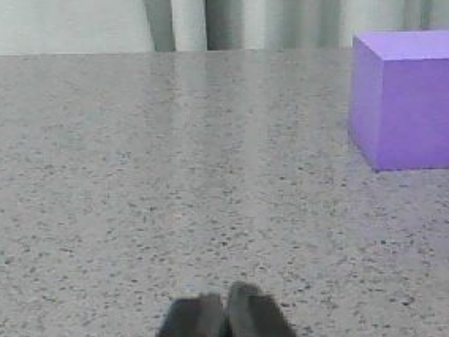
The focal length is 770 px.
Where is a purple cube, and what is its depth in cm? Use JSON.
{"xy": [426, 84], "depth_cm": 38.6}
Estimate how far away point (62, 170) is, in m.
0.411
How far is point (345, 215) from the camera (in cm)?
35.4
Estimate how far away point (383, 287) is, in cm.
29.7
